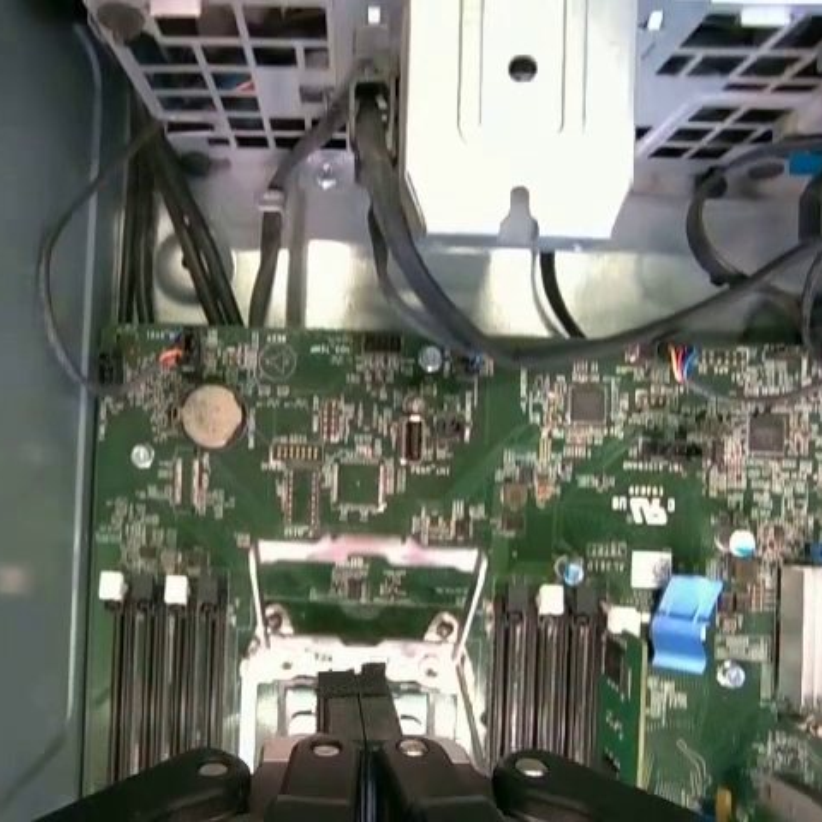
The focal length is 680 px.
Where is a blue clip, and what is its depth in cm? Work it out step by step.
Pixel: (689, 600)
Endpoints: (673, 669), (692, 575)
Size in the image = √((692 - 673)² + (669 - 575)²) = 96 px
True size ≈ 3.1 cm
Distance from the camera = focal length · true size / size in the image = 680 · 3.1 / 96 = 22.0 cm
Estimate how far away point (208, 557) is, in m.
0.225
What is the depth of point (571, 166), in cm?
14.2
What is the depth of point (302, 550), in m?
0.222
